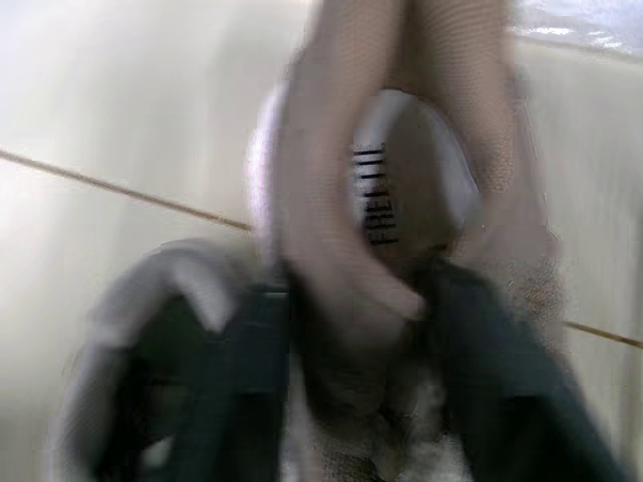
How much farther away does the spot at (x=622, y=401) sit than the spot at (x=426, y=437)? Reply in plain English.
2.6 inches.
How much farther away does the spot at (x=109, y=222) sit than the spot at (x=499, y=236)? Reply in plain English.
2.7 inches.
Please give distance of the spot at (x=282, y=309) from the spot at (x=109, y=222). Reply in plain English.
About 4.5 inches, straight-line.
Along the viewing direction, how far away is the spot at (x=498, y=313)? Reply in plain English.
It's roughly 2.8 inches from the lens.
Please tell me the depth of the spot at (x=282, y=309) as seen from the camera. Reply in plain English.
Around 2.9 inches.
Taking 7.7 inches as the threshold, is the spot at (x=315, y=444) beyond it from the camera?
no
